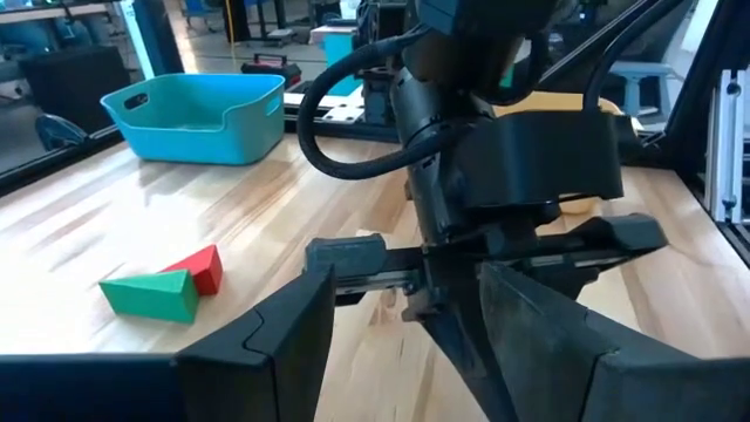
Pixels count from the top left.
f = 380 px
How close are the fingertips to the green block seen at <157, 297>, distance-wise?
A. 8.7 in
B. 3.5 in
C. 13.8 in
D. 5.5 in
A.
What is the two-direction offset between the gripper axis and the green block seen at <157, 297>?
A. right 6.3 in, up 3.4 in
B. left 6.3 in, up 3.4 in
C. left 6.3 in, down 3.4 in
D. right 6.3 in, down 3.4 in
C.
